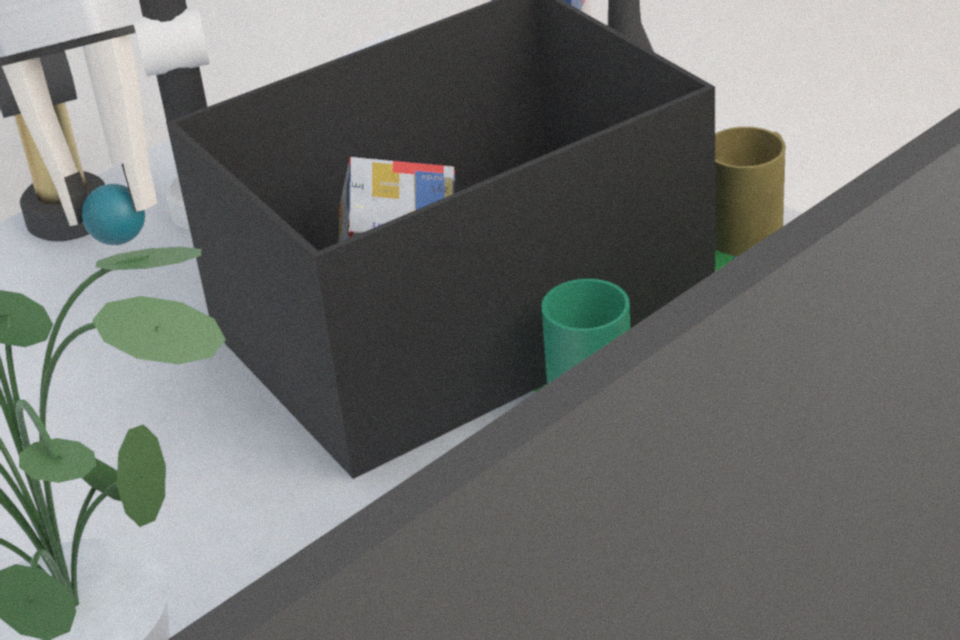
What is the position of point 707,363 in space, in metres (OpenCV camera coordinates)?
(0.103, 0.020, 0.761)

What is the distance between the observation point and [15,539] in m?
1.349

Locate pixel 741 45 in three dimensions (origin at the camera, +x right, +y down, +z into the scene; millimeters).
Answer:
(535, -562, 3455)

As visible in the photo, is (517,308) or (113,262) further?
(517,308)

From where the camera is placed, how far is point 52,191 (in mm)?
1677

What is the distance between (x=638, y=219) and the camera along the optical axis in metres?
1.417

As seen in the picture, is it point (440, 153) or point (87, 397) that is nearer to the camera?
point (87, 397)

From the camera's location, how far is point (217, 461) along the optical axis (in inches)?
55.34

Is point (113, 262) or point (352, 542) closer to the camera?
point (352, 542)

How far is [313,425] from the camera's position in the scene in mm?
1405

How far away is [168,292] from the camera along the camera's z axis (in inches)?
63.34

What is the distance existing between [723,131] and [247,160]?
1.450 feet

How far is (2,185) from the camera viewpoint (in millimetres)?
3247

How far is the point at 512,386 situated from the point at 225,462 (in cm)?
24.8

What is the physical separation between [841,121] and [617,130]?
193.1 cm

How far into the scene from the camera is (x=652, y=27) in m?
3.549

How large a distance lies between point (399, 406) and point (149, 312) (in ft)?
1.583
